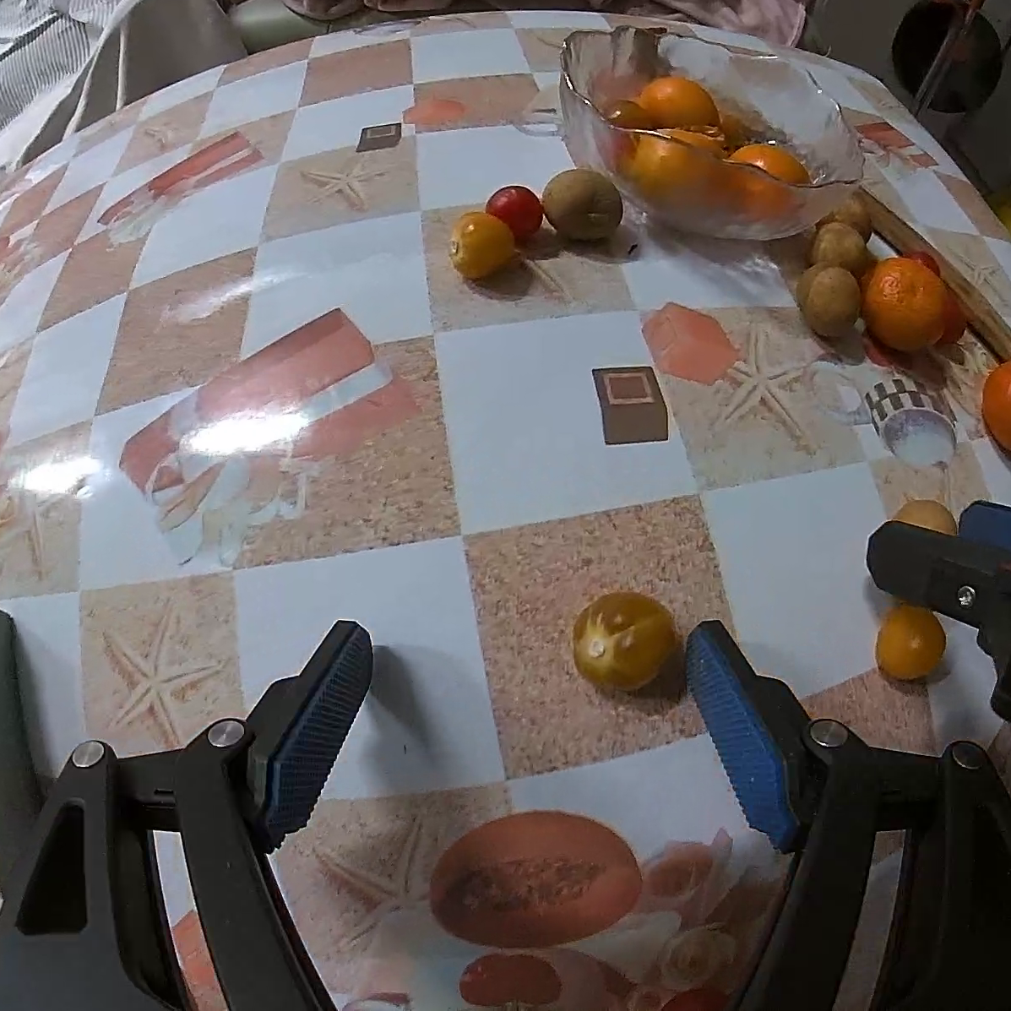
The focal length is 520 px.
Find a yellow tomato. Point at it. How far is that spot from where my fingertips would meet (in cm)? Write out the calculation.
Where the fingertips would meet: at (528, 626), depth: about 13.1 cm
Yellow tomato: at (625, 642), depth: about 10.7 cm
Ahead = object depth - fingertip depth = 10.7 - 13.1 = -2.4 cm
Right of the fingertips: about 2.1 cm
Down from the fingertips: about -0.2 cm
Straight-line distance = sqrt(ahead^2 + right^2 + down^2) = sqrt((-2.4)^2 + 2.1^2 + (-0.2)^2) = 3.2 cm
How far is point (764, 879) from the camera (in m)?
0.103
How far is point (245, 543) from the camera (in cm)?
13.0
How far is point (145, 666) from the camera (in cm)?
11.6
